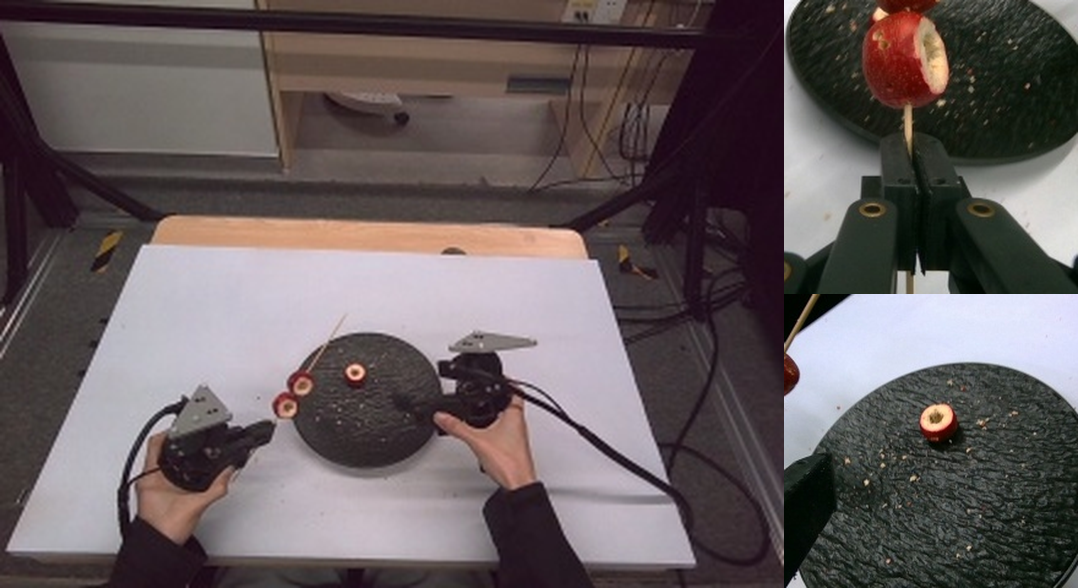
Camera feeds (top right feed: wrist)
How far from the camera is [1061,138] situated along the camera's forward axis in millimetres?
190

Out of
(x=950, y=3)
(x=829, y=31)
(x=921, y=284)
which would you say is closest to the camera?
(x=921, y=284)

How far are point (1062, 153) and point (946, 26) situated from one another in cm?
12.9

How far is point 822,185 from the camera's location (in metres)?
0.16

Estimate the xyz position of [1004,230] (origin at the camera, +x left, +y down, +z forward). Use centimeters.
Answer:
(-1.4, 1.7, 6.7)

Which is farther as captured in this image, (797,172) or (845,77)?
(845,77)

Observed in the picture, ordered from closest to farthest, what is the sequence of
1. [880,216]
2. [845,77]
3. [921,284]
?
[880,216]
[921,284]
[845,77]

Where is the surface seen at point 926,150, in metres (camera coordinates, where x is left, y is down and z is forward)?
(0.002, 0.001, 0.089)

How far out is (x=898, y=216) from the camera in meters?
0.07

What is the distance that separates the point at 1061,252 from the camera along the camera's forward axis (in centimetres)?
17.3

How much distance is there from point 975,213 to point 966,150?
0.10 meters

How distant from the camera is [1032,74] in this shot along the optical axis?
0.24 m

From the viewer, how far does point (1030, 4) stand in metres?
0.28

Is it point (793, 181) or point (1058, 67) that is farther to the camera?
point (1058, 67)

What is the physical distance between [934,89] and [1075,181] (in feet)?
0.49

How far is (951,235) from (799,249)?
0.315 ft

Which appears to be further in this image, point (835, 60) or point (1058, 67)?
point (1058, 67)

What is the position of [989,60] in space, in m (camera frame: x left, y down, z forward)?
(-0.042, -0.064, 0.242)

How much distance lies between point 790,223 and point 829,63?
0.10m

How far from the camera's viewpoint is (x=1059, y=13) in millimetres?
327

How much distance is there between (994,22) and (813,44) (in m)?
0.15

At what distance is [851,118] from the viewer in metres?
0.16

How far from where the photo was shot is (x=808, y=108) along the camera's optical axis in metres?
0.19
